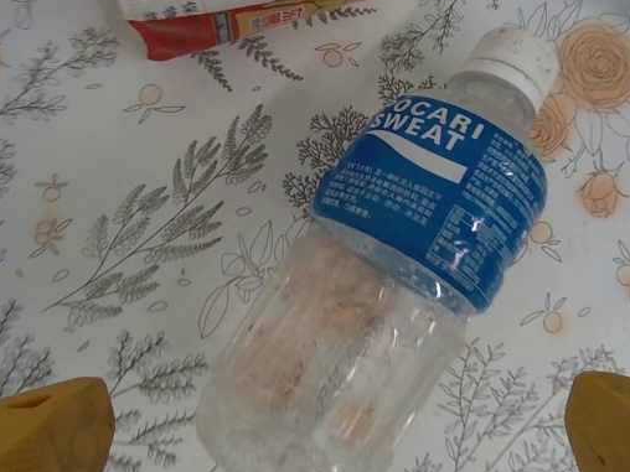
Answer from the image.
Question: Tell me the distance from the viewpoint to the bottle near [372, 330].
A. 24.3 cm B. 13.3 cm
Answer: B. 13.3 cm

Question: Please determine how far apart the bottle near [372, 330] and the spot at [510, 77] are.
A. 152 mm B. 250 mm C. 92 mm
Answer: C. 92 mm

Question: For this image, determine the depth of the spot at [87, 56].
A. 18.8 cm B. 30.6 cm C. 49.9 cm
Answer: A. 18.8 cm

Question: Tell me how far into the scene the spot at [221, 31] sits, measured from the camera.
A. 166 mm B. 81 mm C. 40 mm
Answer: A. 166 mm

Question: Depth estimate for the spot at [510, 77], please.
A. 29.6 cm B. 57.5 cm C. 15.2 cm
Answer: C. 15.2 cm

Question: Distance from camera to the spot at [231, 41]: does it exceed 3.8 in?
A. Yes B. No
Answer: A. Yes

